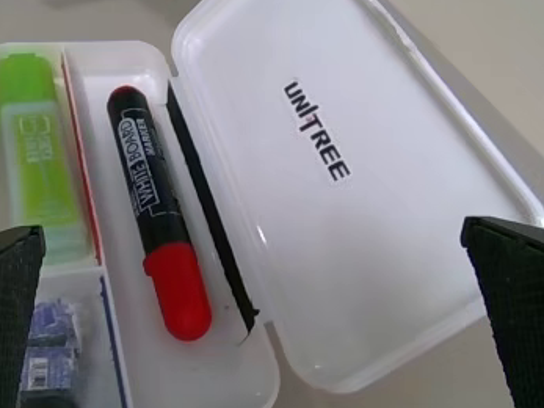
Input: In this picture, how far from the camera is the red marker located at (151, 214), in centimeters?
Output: 23.4 cm
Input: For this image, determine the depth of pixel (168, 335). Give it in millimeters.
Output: 219 mm
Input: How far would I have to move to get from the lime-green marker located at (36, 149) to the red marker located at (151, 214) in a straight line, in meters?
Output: 0.052 m
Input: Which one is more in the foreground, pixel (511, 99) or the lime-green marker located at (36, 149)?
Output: the lime-green marker located at (36, 149)
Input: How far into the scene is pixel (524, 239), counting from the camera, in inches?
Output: 3.6 in
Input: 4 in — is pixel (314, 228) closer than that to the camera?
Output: no
